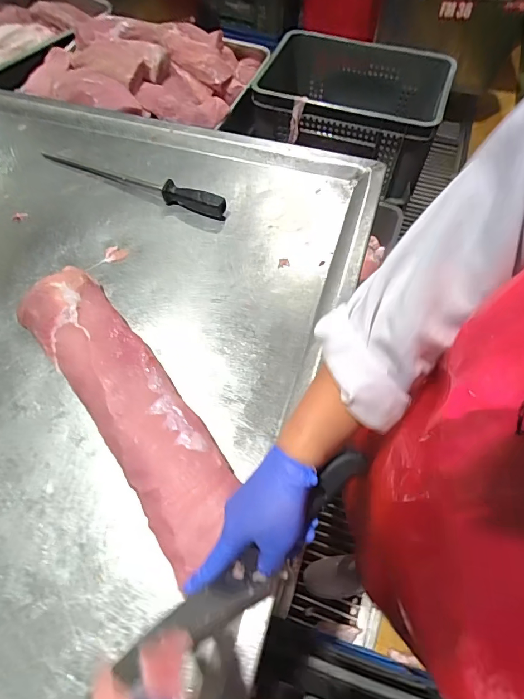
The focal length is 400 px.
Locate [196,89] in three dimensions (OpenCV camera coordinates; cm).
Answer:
(-18.4, -72.9, 112.6)

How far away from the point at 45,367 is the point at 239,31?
7.597ft

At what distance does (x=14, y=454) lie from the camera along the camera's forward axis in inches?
21.51

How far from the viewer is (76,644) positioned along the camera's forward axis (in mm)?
448

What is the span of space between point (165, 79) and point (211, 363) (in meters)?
0.887

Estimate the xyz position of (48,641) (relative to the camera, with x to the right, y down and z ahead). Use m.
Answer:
(-0.240, 0.329, 0.452)

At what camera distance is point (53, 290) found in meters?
0.611

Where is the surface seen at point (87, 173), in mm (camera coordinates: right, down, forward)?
(-343, -346, 787)

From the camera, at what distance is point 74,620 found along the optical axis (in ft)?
1.507

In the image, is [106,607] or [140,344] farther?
[140,344]

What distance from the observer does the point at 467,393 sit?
0.259m

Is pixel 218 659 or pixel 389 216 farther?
pixel 389 216

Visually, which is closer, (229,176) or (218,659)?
(218,659)

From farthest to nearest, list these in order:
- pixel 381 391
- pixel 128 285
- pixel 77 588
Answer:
pixel 128 285, pixel 77 588, pixel 381 391

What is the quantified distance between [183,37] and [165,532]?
1.315 meters

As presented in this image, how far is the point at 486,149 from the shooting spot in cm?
26.8

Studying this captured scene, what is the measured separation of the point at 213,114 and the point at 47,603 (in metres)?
1.110

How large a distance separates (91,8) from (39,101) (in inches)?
40.79

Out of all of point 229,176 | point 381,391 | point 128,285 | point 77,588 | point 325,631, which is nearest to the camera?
point 381,391

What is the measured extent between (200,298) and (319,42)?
1.050 meters

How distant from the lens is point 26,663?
0.443 meters

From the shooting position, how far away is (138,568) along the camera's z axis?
47.8 centimetres

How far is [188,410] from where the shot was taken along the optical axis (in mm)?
537
